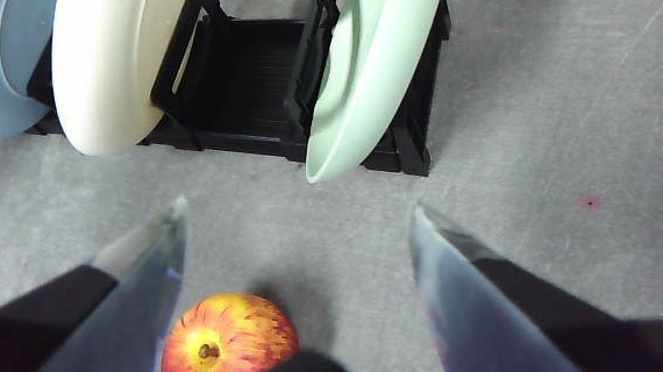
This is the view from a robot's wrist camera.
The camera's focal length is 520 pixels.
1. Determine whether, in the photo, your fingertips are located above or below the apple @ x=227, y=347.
above
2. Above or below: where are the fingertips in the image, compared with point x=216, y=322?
above
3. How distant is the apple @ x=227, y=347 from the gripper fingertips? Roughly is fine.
0.17 m
